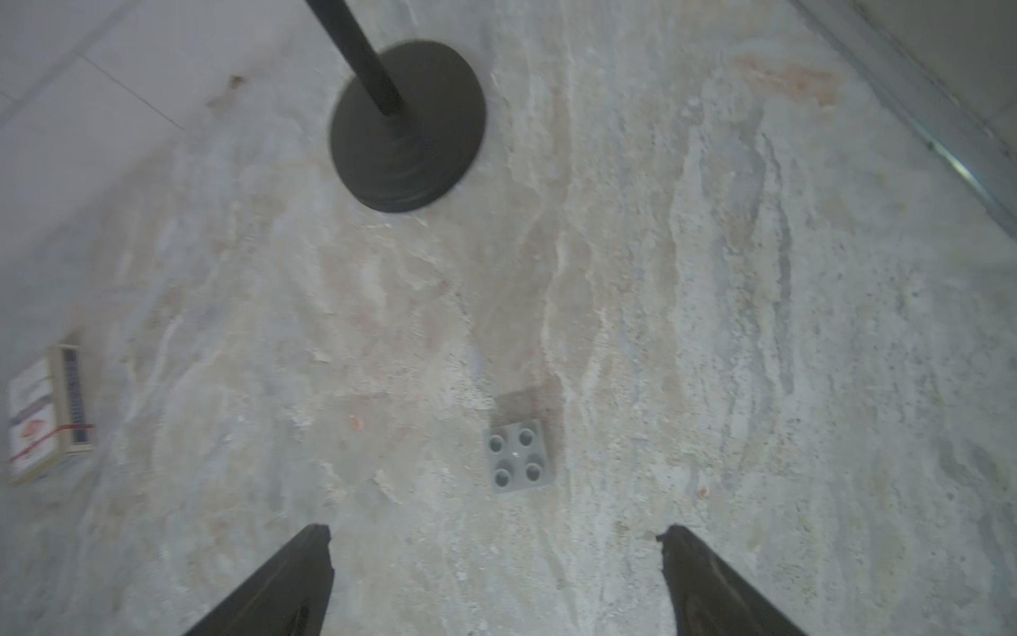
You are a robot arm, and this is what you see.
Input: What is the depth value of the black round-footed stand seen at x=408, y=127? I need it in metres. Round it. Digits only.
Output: 0.25
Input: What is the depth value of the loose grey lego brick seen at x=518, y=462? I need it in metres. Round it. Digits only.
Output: 0.19
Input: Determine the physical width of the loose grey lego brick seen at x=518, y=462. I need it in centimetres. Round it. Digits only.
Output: 3
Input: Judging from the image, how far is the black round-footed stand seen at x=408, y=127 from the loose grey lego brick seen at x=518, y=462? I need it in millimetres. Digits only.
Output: 220
